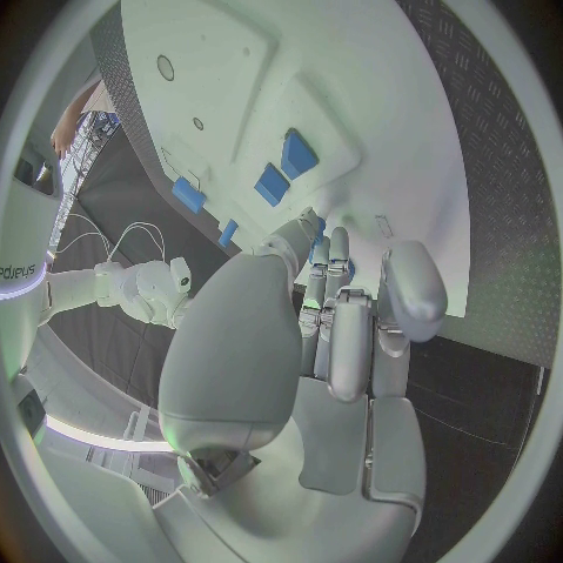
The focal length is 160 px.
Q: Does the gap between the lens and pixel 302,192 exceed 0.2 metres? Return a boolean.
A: False
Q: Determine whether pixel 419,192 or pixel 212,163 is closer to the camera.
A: pixel 419,192
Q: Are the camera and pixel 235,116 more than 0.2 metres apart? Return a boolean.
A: False
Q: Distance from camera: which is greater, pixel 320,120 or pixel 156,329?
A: pixel 156,329
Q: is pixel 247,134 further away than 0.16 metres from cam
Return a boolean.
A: False
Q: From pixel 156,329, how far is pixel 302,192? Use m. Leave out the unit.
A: 1.471
